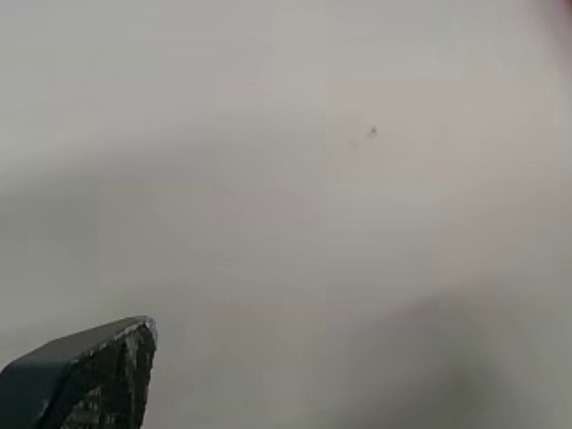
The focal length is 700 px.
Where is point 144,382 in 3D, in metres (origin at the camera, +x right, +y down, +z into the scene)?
(-0.019, 0.023, 0.096)

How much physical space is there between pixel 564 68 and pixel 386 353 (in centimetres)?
10.4

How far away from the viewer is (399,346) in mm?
131

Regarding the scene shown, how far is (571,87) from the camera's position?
183 millimetres

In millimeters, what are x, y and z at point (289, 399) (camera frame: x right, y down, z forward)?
(1, 33, 123)

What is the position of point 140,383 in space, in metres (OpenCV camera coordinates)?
(-0.020, 0.023, 0.094)

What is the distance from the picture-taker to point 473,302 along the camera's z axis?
0.137 metres

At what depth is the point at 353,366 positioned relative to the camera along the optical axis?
128 mm

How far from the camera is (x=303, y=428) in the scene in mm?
120

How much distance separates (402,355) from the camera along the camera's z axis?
0.130 metres

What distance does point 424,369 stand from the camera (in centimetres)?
12.8

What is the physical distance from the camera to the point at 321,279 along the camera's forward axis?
13.9 centimetres

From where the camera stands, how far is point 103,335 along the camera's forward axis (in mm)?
87
